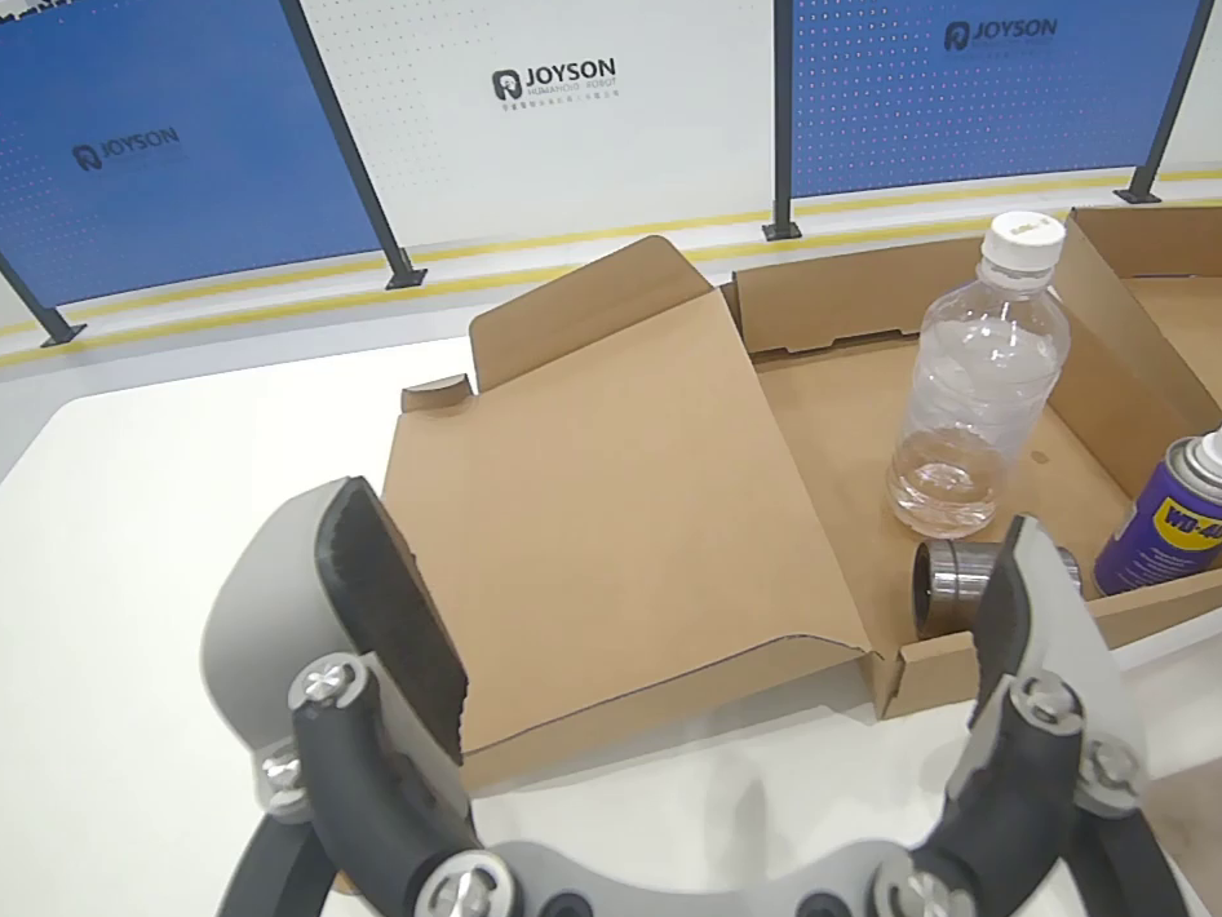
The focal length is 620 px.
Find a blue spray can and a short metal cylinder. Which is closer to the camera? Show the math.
Blue spray can: pixel (1208, 481), depth ≈ 26.3 cm
Short metal cylinder: pixel (950, 571), depth ≈ 29.7 cm
Comparison: 26.3 < 29.7
Closer: blue spray can
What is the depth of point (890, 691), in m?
0.285
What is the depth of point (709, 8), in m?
1.830
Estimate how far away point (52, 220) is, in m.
2.037
